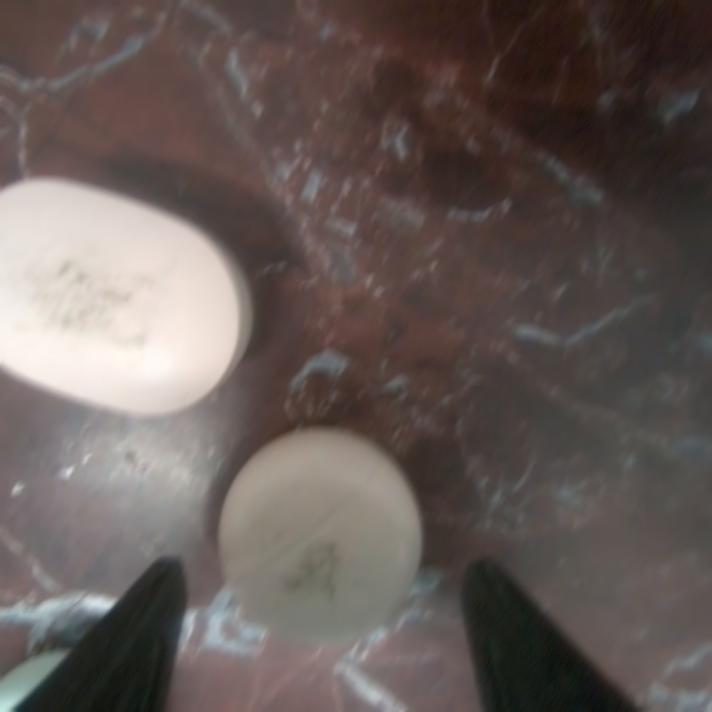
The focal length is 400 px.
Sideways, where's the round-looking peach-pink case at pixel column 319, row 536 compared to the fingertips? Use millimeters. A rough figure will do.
Left by 1 mm.

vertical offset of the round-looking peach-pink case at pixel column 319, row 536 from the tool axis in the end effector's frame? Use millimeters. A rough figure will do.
Up by 13 mm.

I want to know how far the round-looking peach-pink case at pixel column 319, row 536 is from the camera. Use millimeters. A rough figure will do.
~90 mm.

